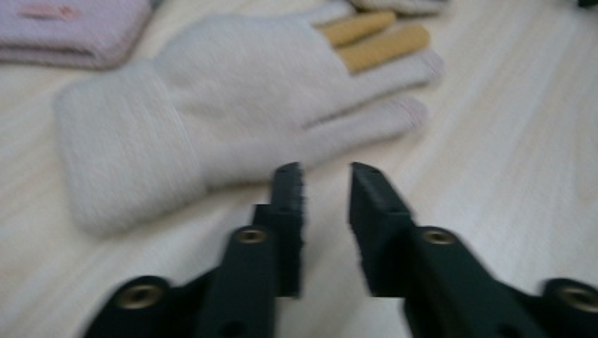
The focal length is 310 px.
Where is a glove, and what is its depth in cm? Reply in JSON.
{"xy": [247, 102], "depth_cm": 14.2}
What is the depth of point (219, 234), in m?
0.130
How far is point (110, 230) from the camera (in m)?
0.127
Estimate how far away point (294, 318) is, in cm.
11.7
